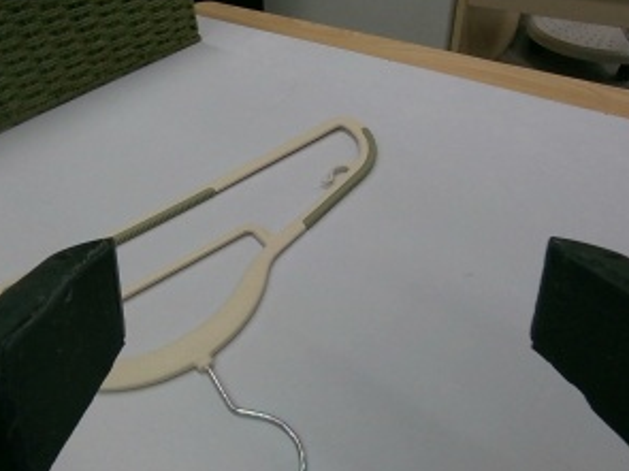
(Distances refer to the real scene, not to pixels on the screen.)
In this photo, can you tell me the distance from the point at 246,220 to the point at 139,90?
242mm

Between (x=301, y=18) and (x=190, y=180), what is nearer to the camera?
(x=190, y=180)

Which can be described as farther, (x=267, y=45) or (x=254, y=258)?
(x=267, y=45)

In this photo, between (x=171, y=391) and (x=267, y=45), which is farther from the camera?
(x=267, y=45)

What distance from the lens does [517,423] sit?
20.5cm

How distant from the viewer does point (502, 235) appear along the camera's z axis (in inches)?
11.30

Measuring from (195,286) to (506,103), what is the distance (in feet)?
0.988

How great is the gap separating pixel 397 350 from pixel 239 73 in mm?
349

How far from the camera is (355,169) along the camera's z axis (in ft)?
1.104

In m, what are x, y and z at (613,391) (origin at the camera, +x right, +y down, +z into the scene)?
(0.051, 0.027, 0.083)

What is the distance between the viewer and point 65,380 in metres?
0.071

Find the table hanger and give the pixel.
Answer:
[248, 293]

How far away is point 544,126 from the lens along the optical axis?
1.216 feet

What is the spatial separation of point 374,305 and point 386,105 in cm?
22.0

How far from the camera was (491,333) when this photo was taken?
0.238 meters

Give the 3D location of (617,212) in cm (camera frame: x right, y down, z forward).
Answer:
(18.7, -1.5, 29.8)

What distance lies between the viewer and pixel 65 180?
13.84 inches

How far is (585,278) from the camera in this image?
87mm
